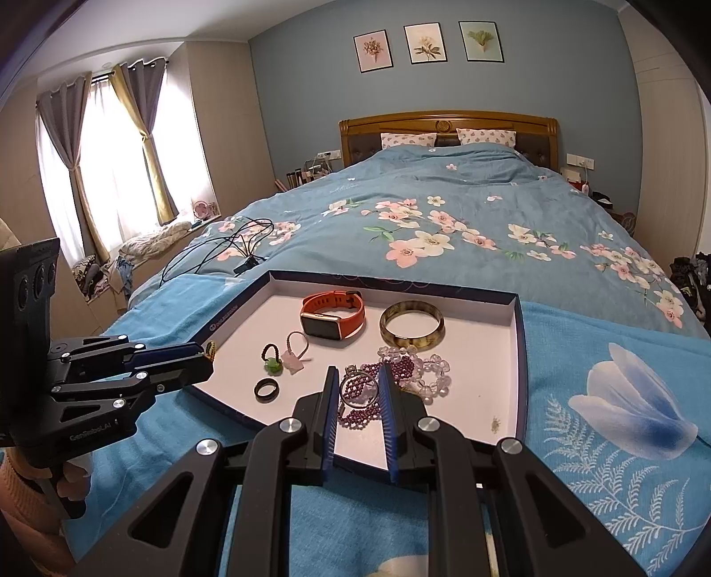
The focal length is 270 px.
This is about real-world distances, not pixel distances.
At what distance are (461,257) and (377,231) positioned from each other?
193mm

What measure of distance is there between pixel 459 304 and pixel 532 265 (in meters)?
0.336

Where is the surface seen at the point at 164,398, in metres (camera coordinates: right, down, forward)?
(-0.200, 0.095, 0.220)

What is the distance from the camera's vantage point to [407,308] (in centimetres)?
28.2

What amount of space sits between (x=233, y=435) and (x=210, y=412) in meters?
0.039

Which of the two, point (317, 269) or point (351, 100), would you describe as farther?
point (351, 100)

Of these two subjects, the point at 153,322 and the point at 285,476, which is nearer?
the point at 285,476

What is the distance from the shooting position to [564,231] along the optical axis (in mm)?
623

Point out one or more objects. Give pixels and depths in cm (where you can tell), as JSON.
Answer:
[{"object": "brown bangle", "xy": [412, 331]}, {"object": "orange watch", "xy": [333, 318], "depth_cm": 24.9}, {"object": "silver ring", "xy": [359, 389]}, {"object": "pink charm", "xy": [292, 359], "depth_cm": 23.8}, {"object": "black ring", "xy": [267, 389]}]

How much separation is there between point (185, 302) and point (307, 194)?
0.985 meters

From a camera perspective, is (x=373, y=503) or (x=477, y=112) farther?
(x=477, y=112)

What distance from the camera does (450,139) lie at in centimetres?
166.2

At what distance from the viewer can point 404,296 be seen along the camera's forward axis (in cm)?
28.1

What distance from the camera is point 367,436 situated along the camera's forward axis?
0.176 meters

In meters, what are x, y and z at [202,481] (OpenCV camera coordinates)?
(-0.039, 0.044, 0.050)

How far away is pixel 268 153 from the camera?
252.5 centimetres

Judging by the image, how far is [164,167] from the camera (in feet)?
5.856

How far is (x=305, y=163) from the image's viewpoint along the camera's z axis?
243.2 centimetres
